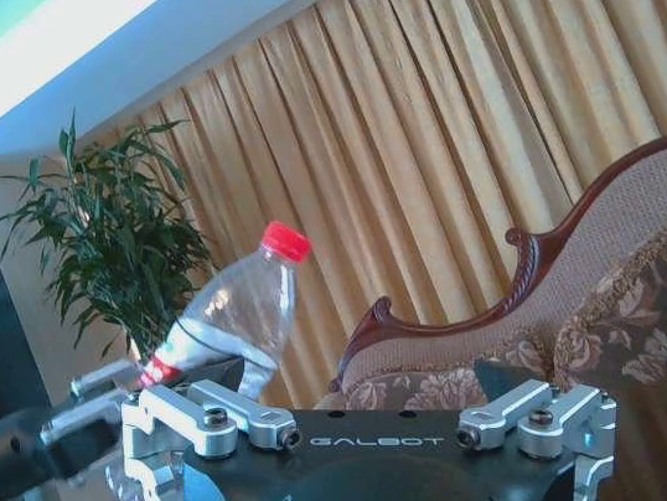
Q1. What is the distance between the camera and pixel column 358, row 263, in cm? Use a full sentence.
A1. The estimated depth of pixel column 358, row 263 from the camera is 250.6 centimeters.

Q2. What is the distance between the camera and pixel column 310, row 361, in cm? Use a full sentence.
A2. The estimated depth of pixel column 310, row 361 from the camera is 267.6 centimeters.

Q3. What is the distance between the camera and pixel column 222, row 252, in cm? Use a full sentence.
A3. The estimated depth of pixel column 222, row 252 from the camera is 277.7 centimeters.

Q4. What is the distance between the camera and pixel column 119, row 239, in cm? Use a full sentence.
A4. The estimated depth of pixel column 119, row 239 from the camera is 206.6 centimeters.

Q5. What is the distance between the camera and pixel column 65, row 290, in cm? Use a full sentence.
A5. The estimated depth of pixel column 65, row 290 from the camera is 212.8 centimeters.

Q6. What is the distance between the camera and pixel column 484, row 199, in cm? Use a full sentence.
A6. The estimated depth of pixel column 484, row 199 from the camera is 221.5 centimeters.

